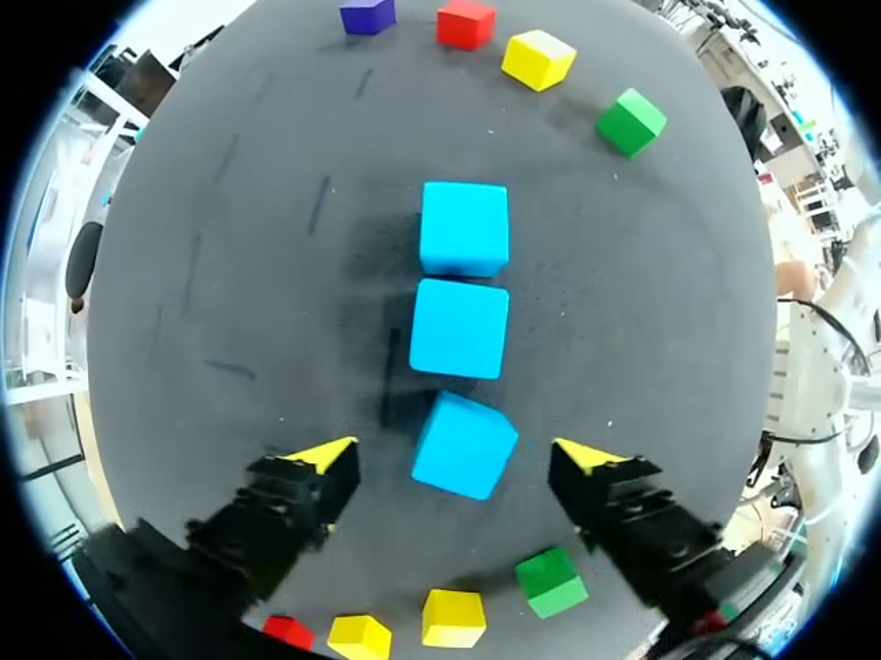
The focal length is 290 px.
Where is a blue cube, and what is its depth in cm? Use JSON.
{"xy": [463, 241], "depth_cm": 9.4}
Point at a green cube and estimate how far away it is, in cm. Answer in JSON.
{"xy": [631, 124], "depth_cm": 10.6}
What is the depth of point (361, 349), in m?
0.12
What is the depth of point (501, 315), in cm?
9.5
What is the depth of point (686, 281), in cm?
13.2
